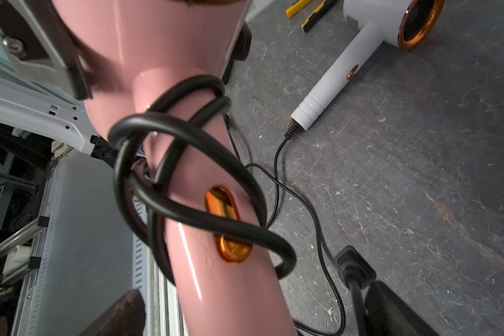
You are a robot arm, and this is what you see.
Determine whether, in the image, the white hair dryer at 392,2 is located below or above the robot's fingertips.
above
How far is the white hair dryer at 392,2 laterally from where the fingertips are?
17.9cm right
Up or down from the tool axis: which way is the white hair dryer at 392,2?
up
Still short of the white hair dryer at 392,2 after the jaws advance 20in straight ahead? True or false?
false
